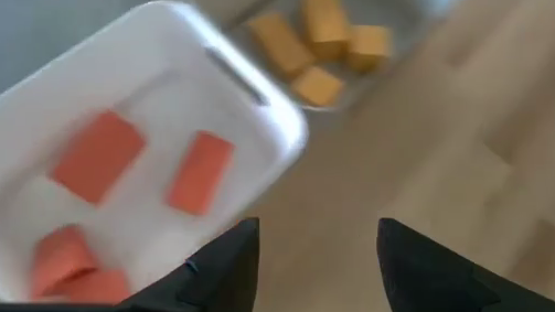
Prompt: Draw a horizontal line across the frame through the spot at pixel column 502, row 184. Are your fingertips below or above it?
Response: Below.

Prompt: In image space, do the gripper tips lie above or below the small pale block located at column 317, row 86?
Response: Below.

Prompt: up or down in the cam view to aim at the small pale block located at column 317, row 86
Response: Up.

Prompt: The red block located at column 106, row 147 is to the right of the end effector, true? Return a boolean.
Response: False

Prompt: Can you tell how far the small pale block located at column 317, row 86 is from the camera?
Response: Approx. 28.2 cm.

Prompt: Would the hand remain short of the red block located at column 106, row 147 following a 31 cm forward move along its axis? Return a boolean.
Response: False

